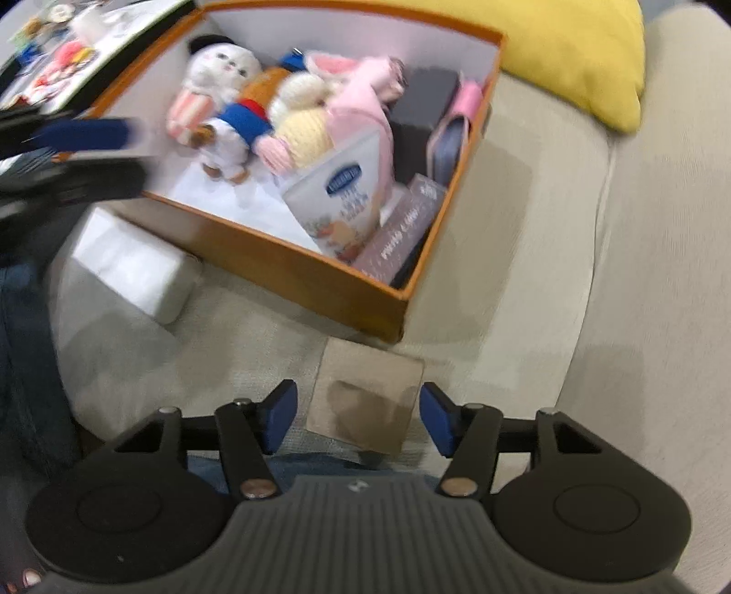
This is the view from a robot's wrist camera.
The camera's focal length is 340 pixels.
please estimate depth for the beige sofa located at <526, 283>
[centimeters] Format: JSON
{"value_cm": 25.5}
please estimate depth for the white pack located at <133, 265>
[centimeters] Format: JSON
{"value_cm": 23.3}
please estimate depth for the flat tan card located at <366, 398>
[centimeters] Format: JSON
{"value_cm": 18.4}
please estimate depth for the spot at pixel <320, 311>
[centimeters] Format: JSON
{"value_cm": 22.8}
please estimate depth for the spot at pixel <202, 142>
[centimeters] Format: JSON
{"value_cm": 21.7}
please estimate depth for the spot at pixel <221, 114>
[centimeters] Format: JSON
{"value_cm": 22.8}
